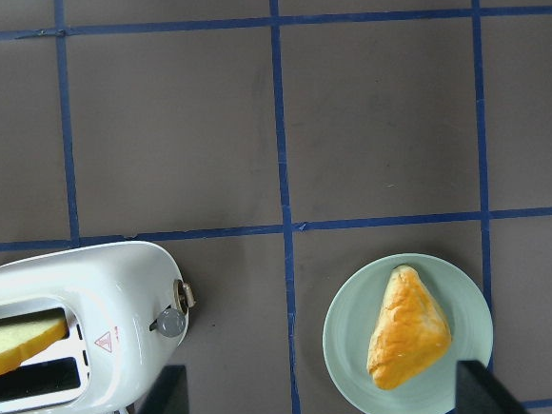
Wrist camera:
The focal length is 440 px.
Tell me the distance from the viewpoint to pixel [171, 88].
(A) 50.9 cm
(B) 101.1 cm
A
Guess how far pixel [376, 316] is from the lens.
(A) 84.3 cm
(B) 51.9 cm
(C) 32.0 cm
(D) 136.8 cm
B
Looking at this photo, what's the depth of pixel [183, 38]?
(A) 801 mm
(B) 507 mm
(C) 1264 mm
B
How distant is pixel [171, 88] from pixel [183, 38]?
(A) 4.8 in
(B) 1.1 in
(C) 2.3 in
C
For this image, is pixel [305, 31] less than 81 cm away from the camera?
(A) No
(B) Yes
B
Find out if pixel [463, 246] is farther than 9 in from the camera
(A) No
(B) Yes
B
